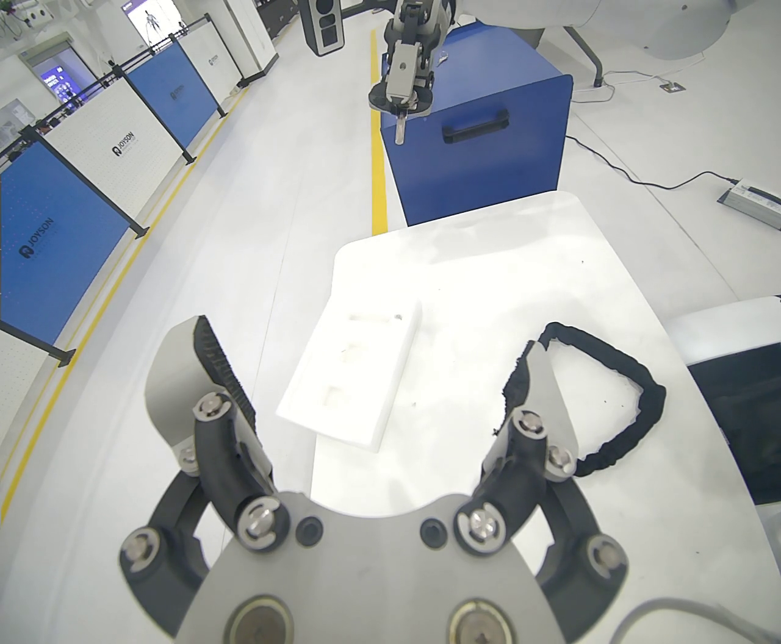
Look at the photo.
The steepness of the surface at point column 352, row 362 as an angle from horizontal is 1 deg.
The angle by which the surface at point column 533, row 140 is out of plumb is 0 deg.
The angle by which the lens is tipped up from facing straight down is 38 deg.
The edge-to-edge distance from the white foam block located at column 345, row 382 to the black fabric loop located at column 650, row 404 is 21.3 centimeters.
